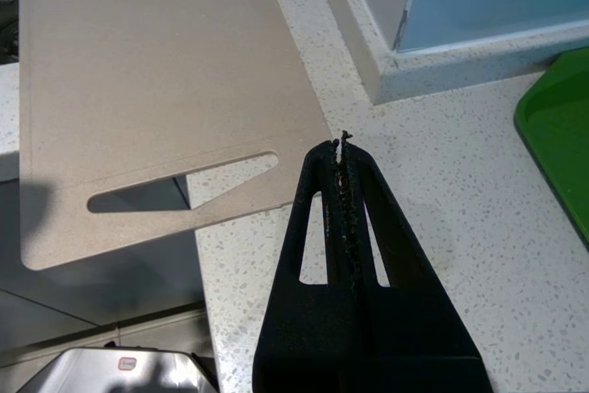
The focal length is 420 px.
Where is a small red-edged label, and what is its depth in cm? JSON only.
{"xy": [126, 361], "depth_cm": 87.1}
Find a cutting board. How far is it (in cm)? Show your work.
Position in the image: (167, 91)
Endpoints: (20, 102), (317, 101)
Span in the image = √((317 − 20)² + (102 − 101)²) = 297 px
Physical span ≈ 26.2 cm
Depth = focal length × physical span ÷ span in the image = 420 × 26.2 ÷ 297 = 37.1 cm
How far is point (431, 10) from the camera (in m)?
0.306
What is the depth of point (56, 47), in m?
0.396
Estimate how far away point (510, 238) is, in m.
0.315
